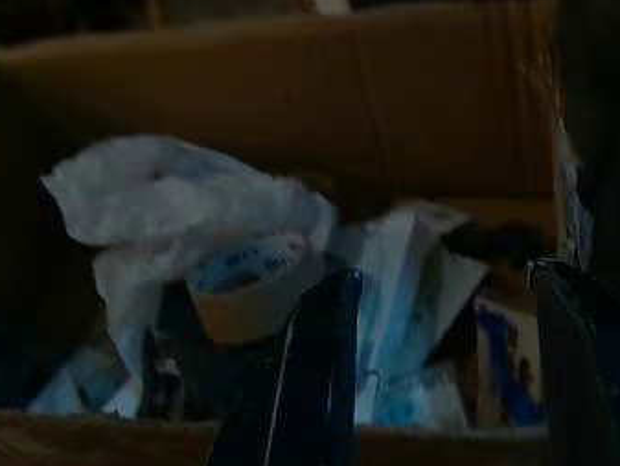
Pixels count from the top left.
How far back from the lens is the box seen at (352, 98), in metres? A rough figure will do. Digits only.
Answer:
0.53
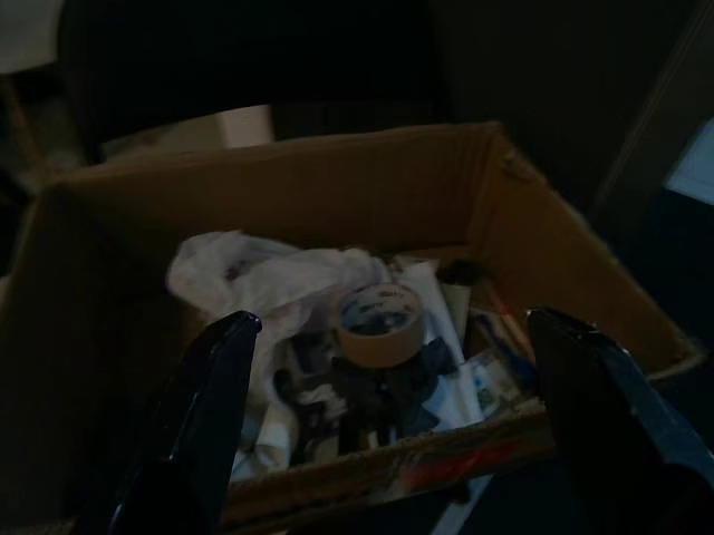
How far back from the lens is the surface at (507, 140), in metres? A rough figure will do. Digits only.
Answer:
0.45
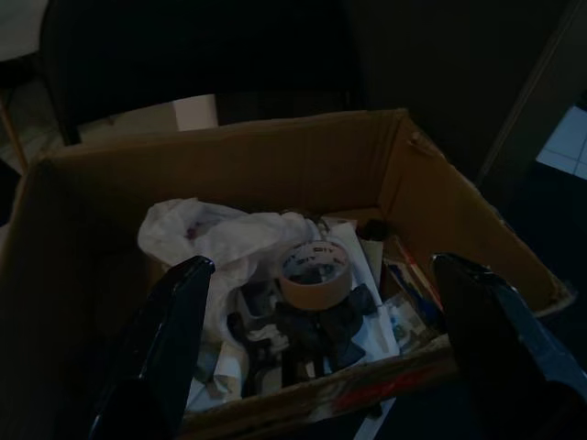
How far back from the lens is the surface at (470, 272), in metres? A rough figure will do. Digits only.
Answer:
0.09
